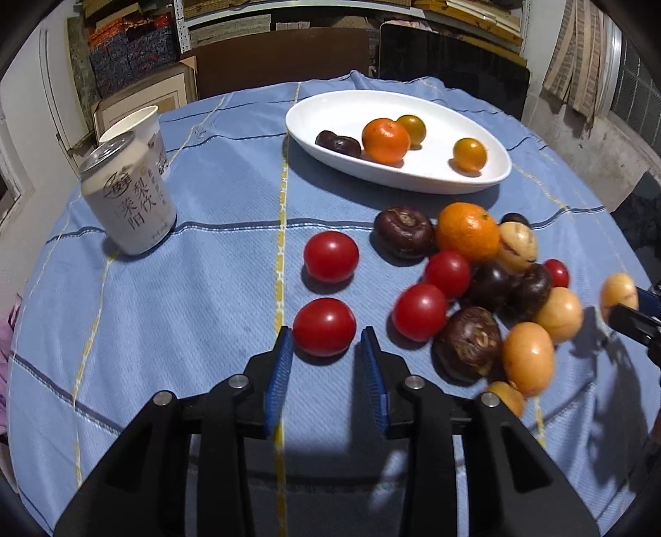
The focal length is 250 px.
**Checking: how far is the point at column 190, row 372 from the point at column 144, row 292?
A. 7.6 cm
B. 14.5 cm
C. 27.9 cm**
A

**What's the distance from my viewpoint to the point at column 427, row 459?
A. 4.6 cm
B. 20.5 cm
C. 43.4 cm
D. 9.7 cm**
A

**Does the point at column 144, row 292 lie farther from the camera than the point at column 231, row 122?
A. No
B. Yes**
A

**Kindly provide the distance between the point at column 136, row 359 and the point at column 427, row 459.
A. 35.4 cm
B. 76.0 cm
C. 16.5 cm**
C

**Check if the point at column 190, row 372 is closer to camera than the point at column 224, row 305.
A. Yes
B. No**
A

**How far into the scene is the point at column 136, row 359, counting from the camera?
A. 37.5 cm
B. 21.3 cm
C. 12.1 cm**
C

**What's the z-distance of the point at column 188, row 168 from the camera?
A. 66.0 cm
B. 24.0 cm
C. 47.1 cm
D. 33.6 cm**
B

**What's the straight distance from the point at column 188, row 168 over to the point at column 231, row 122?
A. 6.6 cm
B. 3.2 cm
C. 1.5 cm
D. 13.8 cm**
D

